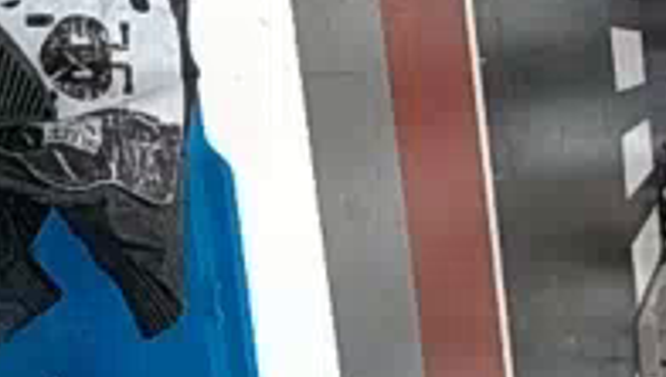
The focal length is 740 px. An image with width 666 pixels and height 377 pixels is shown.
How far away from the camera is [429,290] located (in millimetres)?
2742

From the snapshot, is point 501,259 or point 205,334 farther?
point 501,259

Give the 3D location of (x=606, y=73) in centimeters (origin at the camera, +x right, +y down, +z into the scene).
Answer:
(220.2, -94.4, 608.7)

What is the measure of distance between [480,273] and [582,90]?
2.54 m

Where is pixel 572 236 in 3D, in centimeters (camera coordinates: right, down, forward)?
(146.8, 28.8, 468.6)

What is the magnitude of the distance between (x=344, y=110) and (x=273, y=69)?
1.70 m

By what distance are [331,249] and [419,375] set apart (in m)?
0.69

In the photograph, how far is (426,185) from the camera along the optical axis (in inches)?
108.29

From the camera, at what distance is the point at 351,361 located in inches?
82.36

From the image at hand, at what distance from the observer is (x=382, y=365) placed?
2.24 m

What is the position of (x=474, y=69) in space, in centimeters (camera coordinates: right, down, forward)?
(61.5, -52.9, 328.6)

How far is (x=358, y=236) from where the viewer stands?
2.15m

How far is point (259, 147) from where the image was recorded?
40.6cm

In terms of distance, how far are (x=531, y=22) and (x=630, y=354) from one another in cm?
314.9

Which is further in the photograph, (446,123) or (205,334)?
(446,123)

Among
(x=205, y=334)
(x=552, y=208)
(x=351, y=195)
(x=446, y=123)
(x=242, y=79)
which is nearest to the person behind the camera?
(x=205, y=334)

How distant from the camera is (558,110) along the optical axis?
461.5cm

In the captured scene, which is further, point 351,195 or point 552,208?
point 552,208

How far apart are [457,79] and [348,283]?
1341 millimetres

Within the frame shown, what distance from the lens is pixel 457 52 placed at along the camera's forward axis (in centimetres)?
312.8

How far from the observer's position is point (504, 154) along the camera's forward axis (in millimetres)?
3613

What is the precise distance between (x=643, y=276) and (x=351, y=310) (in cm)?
568.6

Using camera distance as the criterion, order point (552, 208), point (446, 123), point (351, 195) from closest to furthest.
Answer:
point (351, 195) < point (446, 123) < point (552, 208)
